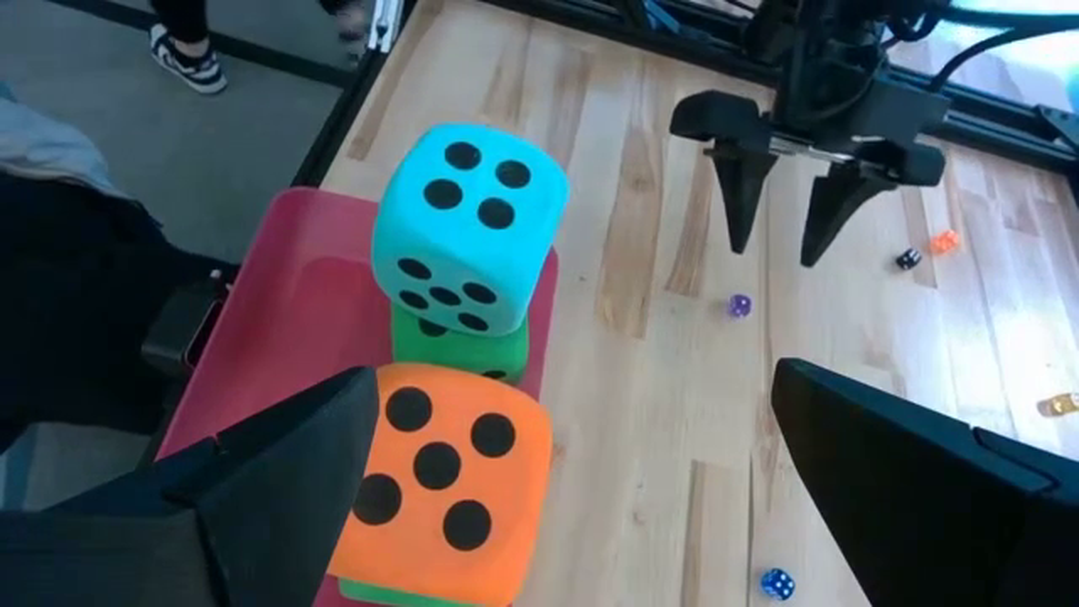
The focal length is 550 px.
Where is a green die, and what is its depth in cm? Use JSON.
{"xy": [459, 353], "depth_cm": 30.4}
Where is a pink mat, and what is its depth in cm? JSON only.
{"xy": [279, 294], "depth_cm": 36.8}
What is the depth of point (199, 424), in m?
0.298
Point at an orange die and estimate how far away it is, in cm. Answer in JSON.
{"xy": [442, 481], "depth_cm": 19.4}
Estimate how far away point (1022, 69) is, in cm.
65.9
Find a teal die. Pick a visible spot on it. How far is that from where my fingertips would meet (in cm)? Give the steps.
Where the fingertips would meet: at (589, 395), depth ≈ 10.9 cm
Teal die: at (464, 209), depth ≈ 24.7 cm
Forward = object depth − fingertip depth = 24.7 − 10.9 = 13.8 cm
Right of the fingertips ≈ -4.3 cm
Down from the fingertips ≈ -6.0 cm
Distance = √(forward² + right² + down²) = √(13.8² + (-4.3)² + (-6.0)²) = 15.7 cm
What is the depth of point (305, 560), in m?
0.080
